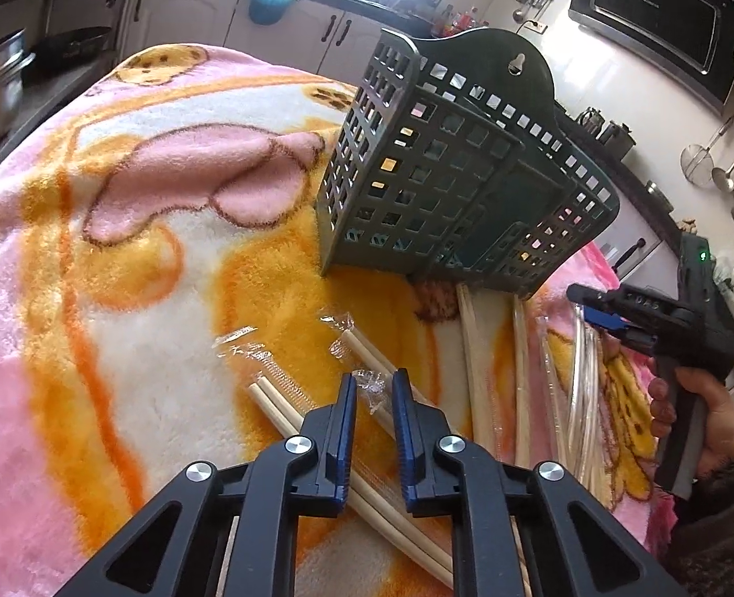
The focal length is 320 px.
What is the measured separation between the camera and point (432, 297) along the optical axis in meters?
0.195

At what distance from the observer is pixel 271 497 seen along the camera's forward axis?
5.7cm

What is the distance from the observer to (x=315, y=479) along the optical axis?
7.0 centimetres

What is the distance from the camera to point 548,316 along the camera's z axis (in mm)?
247

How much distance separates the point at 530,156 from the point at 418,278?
4.22 inches

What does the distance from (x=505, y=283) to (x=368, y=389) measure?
142 millimetres

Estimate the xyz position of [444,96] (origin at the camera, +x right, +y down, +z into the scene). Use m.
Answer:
(0.047, -0.124, 0.165)

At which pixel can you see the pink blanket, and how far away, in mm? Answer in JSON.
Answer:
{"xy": [124, 268], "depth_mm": 121}

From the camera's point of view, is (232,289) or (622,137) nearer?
(232,289)

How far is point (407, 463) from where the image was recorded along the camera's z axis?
7.1 centimetres

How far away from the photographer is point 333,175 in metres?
0.176

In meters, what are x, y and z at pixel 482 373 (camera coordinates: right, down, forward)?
(0.065, 0.042, 0.169)

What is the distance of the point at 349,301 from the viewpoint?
0.167 meters

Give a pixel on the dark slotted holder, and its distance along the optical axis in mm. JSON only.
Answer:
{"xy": [454, 194], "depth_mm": 148}

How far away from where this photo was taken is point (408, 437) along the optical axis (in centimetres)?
8.1

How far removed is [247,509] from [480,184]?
156 millimetres

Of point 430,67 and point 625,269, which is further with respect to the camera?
point 625,269

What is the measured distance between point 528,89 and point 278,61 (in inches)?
48.36
